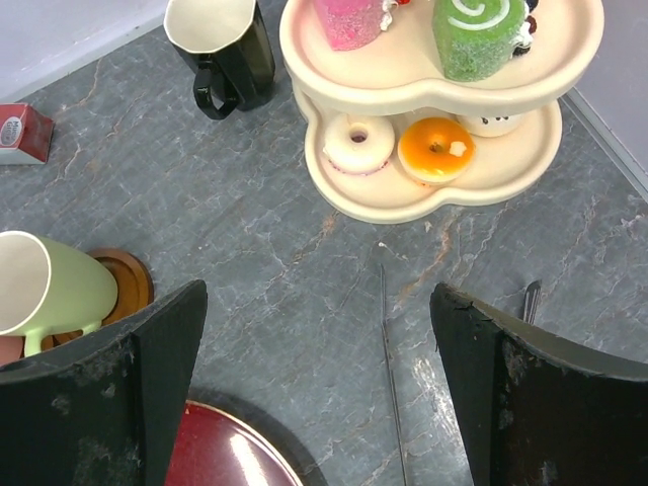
Q1. Please determine whether the point at 224,23 is closer to the camera than the point at 242,249. Answer yes or no.
A1. Yes

Q2. Work out how far the point at 361,135 is from the camera's viewpoint. Roughly is fine.
A2. 39 cm, roughly.

Q3. How far back from the lens is the point at 342,389? Roughly is fine.
A3. Close to 36 cm.

Q4. Judge whether the point at 258,236 lies more than 20 cm away from the camera. Answer yes or no.
A4. Yes

Q5. Let me know the depth of the point at 242,296. Roughly is fine.
A5. About 39 cm.

Q6. what's the real distance the point at 361,135 to the point at 303,220
Roughly is fine.
A6. It comes to 10 cm.

